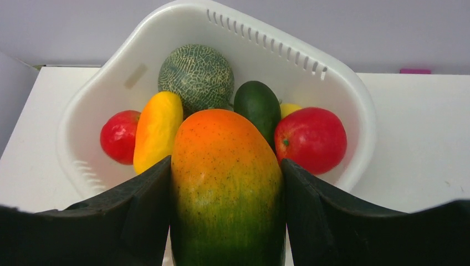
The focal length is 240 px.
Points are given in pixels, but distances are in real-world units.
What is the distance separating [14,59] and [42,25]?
21.9 centimetres

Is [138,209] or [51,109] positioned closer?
[138,209]

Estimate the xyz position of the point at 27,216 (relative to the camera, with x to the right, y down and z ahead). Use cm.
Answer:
(-3.6, 1.5, 4.2)

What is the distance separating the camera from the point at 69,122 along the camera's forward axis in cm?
32.2

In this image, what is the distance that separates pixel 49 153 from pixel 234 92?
0.419 m

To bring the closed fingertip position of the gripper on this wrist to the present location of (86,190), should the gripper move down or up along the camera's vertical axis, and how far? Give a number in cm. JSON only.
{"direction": "down", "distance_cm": 4.8}

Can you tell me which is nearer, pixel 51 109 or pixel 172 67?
pixel 172 67

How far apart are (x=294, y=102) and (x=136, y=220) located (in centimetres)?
28.9

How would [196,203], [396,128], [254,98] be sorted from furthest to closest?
[396,128]
[254,98]
[196,203]

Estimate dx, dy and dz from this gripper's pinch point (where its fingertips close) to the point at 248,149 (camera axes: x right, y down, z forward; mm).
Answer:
(10, -10, -36)

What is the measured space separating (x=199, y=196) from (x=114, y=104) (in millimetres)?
322

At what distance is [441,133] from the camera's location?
0.340 m

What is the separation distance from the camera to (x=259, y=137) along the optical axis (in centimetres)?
12.6

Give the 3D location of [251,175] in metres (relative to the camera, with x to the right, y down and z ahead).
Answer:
(0.008, 0.019, 0.107)

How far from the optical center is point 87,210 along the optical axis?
0.214 ft

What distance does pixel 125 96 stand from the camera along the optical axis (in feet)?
1.240

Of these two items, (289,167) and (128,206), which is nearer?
(128,206)

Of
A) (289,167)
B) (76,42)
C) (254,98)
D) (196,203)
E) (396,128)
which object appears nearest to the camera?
(196,203)

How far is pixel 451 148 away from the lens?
330mm

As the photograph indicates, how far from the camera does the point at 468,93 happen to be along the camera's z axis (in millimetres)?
348

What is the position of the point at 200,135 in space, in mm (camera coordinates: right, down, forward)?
(-16, 2, 118)

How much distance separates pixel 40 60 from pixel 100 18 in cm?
31.3

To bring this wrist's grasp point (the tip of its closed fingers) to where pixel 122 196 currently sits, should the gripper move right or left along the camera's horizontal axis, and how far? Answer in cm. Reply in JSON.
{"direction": "left", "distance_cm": 3.6}

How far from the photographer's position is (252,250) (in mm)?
100

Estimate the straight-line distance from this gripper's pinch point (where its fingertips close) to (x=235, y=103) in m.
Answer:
0.180

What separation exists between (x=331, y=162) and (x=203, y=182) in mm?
185

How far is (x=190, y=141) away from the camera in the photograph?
0.118 metres
